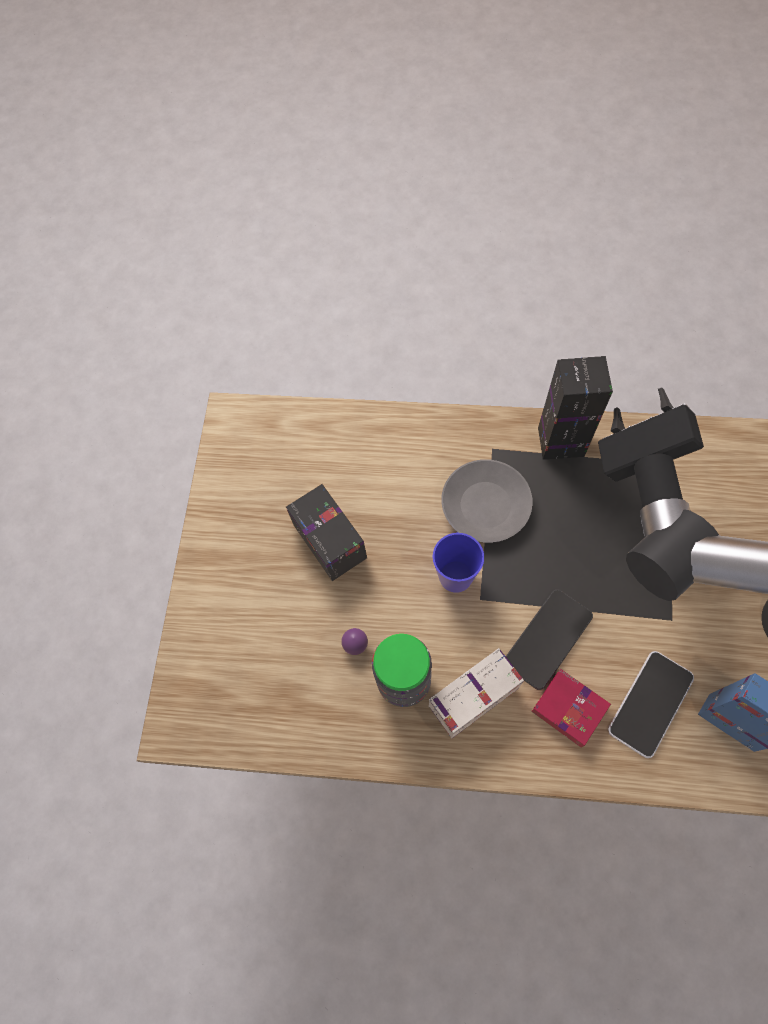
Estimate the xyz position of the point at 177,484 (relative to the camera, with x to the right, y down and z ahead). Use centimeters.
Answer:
(-62.9, -8.4, 229.5)

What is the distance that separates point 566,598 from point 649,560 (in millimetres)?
248

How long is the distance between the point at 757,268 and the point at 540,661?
6.375 ft

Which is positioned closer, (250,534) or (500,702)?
(500,702)

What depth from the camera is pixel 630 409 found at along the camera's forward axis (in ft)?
7.609

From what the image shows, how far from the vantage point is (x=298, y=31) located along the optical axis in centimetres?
305.7

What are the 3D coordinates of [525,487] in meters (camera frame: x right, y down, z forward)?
(0.243, -0.042, 1.295)

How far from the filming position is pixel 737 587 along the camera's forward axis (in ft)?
3.216

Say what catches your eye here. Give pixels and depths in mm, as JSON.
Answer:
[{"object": "plate", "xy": [487, 500], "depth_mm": 1310}, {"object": "phone", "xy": [651, 704], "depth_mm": 1161}]

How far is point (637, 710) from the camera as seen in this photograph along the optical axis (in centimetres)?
115.9

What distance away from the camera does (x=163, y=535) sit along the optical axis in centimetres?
223.3

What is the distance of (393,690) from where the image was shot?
1065 mm

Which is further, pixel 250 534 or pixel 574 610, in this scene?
pixel 250 534

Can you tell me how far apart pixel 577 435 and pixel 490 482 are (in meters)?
0.168

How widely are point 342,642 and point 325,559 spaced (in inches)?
5.31

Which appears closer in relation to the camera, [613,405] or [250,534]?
[250,534]

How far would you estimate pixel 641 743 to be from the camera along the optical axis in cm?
114.0

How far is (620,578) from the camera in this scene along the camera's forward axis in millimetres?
1249
